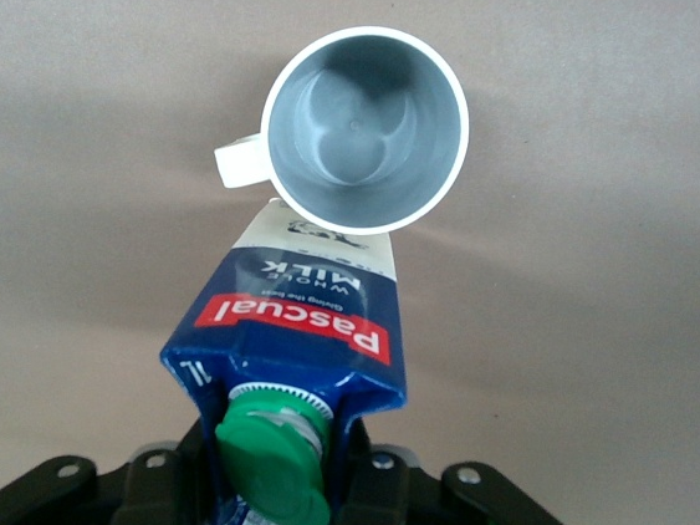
Grasp planning: width of the cup? No need to be exact. Don't use digits.
=> three inches
Identify whichever of the cup and the green cap lies farther from the camera.
=> the cup
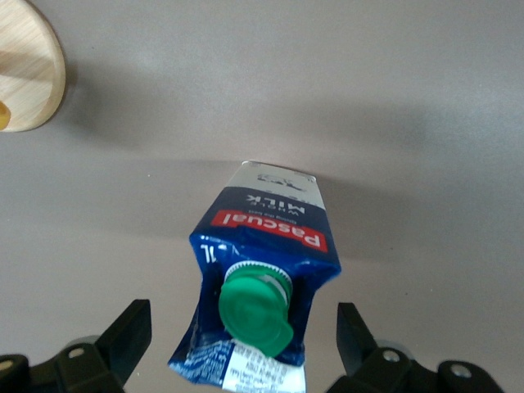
Grasp planning: width of the green cap? No need to be exact. Don't use digits.
=> one inch
